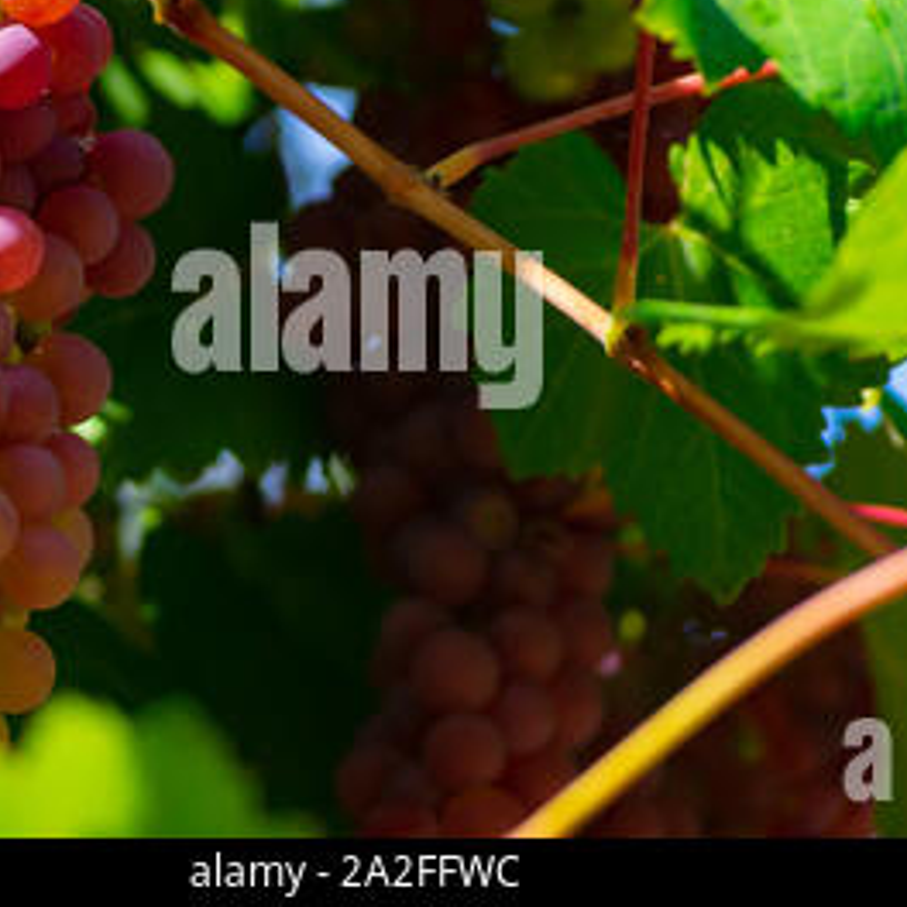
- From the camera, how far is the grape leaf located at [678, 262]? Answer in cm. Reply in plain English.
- The estimated depth of the grape leaf located at [678, 262] from the camera is 70 cm.
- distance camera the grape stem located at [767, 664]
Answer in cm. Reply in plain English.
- The grape stem located at [767, 664] is at a depth of 47 cm.
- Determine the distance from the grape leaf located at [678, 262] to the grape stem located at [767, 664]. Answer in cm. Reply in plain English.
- The estimated distance from the grape stem located at [767, 664] to the grape leaf located at [678, 262] is 24 cm.
